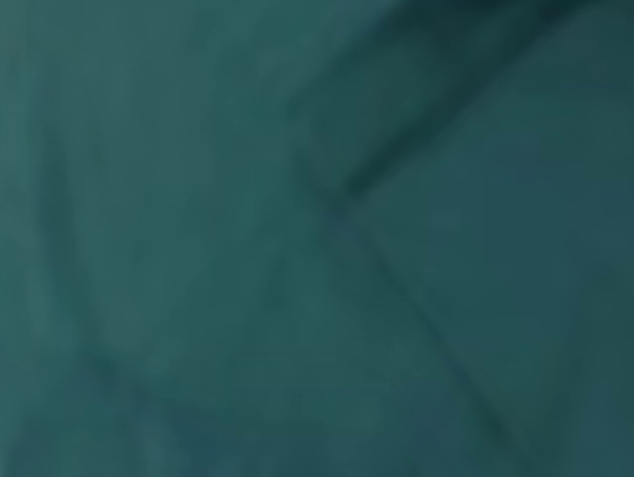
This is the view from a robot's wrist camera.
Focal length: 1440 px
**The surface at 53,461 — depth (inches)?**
10.4 inches

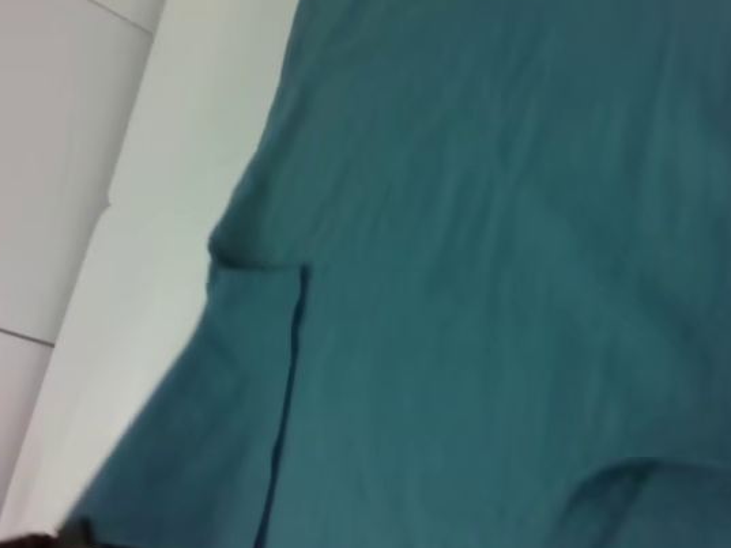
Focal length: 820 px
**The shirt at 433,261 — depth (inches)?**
17.6 inches

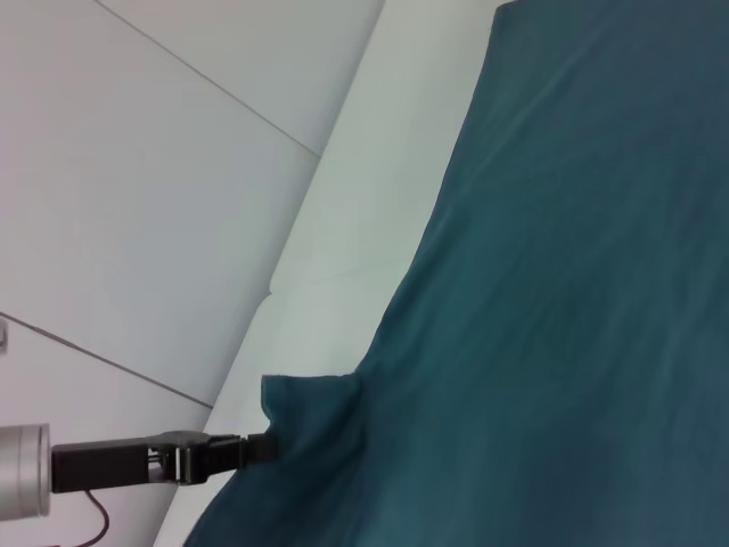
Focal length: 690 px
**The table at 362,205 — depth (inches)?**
30.7 inches

